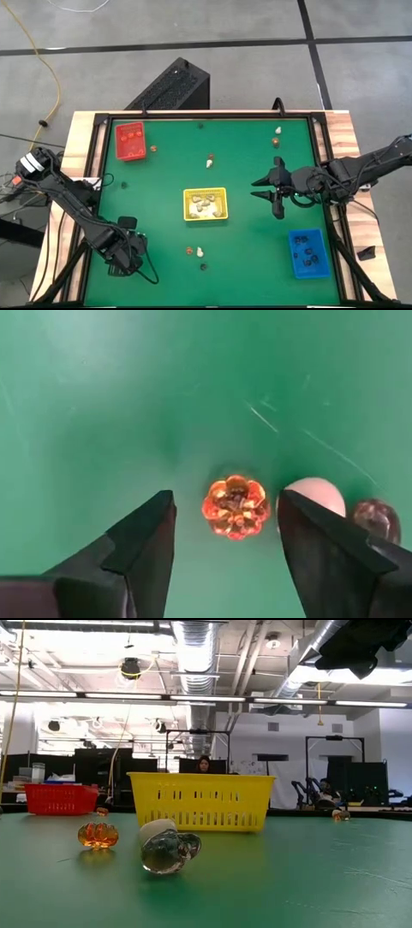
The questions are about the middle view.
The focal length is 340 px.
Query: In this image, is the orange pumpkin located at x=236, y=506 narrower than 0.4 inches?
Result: no
